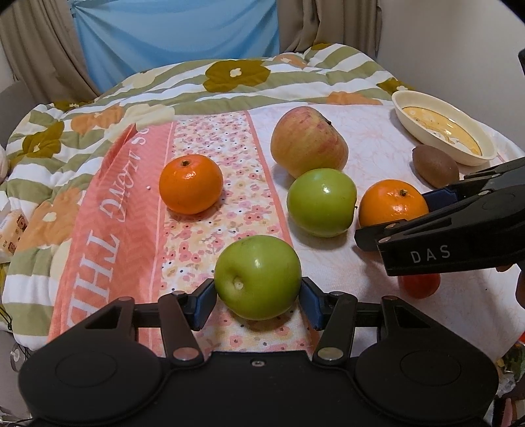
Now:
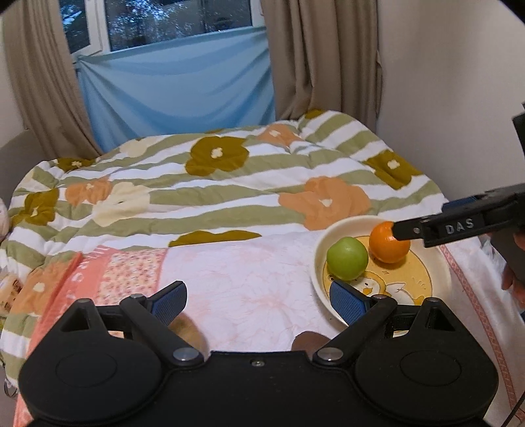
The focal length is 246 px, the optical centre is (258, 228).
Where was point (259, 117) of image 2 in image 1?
[262, 50]
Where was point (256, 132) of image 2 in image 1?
[267, 59]
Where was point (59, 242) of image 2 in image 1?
[67, 172]
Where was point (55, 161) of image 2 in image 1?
[51, 105]
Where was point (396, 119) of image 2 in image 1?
[396, 56]
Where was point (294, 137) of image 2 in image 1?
[304, 64]
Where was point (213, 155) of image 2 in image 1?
[232, 74]
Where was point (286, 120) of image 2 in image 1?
[292, 52]
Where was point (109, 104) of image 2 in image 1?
[106, 45]
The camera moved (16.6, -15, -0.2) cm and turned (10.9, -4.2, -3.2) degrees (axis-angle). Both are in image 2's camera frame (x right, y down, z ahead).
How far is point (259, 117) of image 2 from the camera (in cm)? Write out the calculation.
Same point in image 1: (262, 50)
Lens distortion: too large to triangulate
Depth by eye ≈ 140.0 cm
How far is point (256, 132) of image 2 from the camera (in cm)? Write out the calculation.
Same point in image 1: (267, 59)
Lens distortion: too large to triangulate
Depth by eye ≈ 113.5 cm
